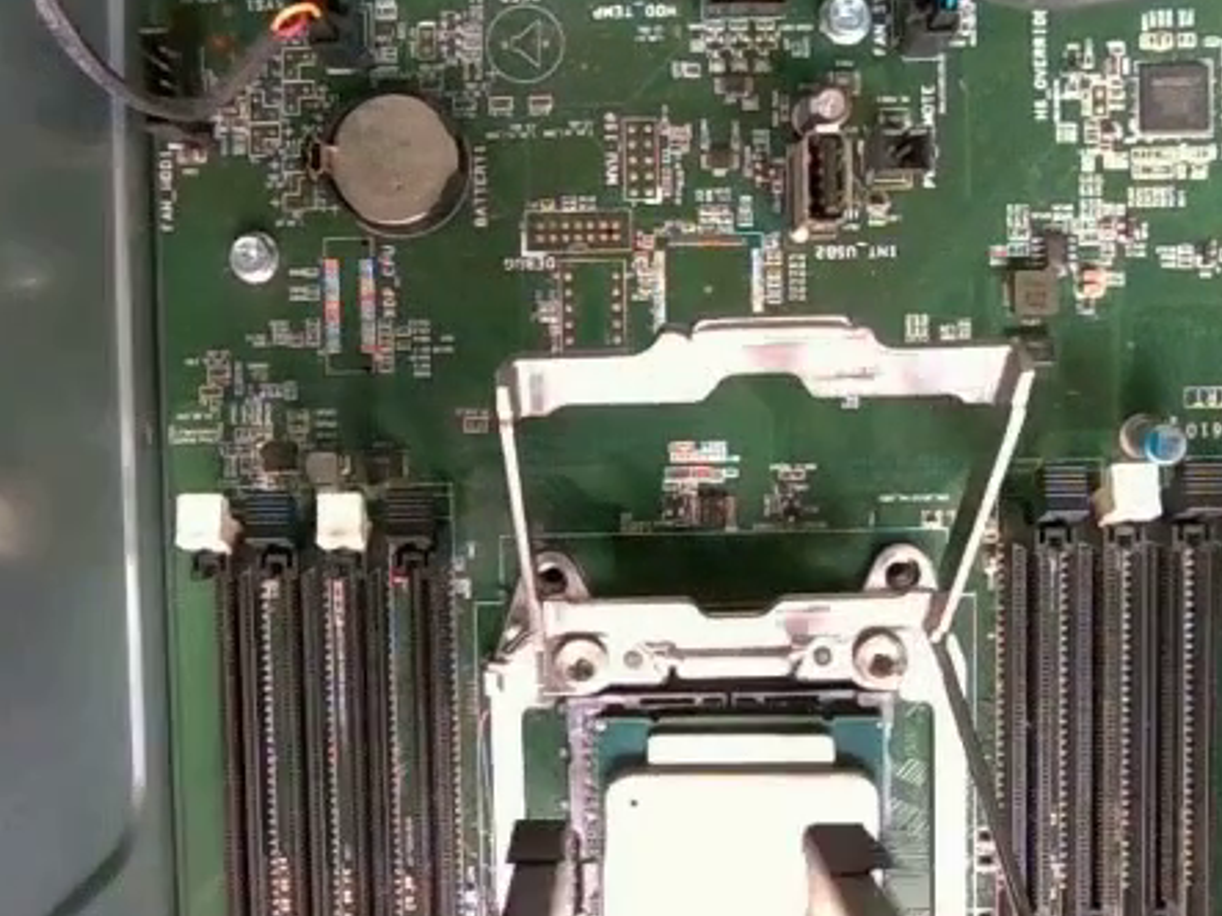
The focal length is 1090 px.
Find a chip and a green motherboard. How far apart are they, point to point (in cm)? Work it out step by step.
Chip: at (1170, 86), depth ~ 17.0 cm
Green motherboard: at (1212, 197), depth ~ 17.1 cm
Difference across the image ~ 1.9 cm
Depth difference = 17.1 - 17.0 = 0.1 cm
Distance = sqrt(difference across the image**2 + depth difference**2) = sqrt(1.9**2 + 0.1**2) = 1.9 cm
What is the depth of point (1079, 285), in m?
0.172
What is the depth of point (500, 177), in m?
0.173
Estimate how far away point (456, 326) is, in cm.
17.4
